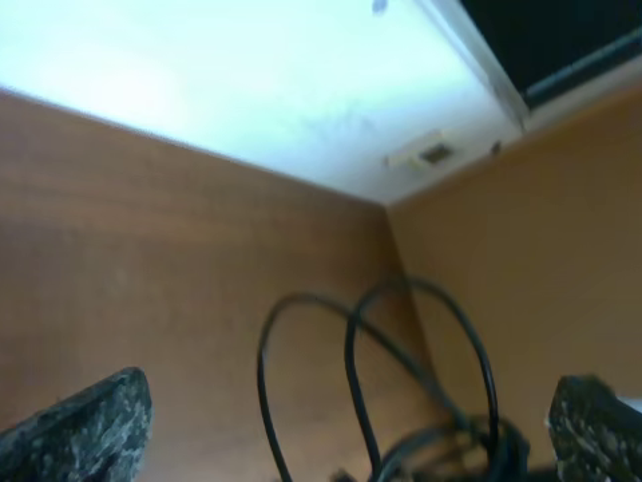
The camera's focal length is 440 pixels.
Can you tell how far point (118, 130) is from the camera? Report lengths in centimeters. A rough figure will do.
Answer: 56 centimeters, roughly.
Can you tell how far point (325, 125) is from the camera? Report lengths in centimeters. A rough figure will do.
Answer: 68 centimeters, roughly.
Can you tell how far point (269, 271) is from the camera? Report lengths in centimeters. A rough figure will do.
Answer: 68 centimeters, roughly.
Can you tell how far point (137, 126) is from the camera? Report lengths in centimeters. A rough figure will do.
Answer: 58 centimeters, roughly.
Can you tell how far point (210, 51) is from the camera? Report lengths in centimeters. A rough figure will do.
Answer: 49 centimeters, roughly.
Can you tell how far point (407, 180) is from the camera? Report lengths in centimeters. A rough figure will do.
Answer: 97 centimeters, roughly.
